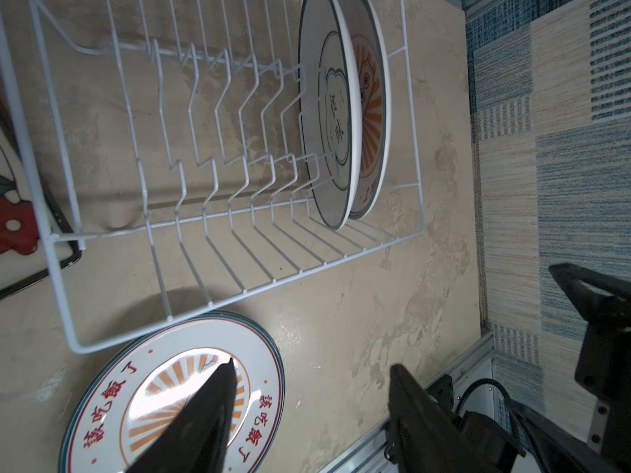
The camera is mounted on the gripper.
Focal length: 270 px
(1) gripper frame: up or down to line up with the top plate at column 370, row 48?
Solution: In the tool frame, pointing straight at the top plate at column 370, row 48 requires the gripper to move up.
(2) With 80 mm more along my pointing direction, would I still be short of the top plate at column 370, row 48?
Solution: yes
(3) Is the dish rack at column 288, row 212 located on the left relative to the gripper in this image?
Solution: yes
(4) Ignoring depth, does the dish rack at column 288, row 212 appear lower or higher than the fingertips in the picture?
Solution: The dish rack at column 288, row 212 is higher in the picture.
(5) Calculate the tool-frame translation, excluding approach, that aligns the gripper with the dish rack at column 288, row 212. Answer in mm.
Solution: In the gripper frame, pointing the fingers straight at the dish rack at column 288, row 212 calls for a shift of 34 mm left and 49 mm down.
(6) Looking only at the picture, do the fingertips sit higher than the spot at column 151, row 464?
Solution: Yes.
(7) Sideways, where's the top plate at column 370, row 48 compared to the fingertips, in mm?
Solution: Laterally, the top plate at column 370, row 48 lies away from the gripper tips by 39 mm right.
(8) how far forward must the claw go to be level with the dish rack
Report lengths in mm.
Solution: Along the gripper's pointing direction, the dish rack lies ahead of the fingertips by 256 mm.
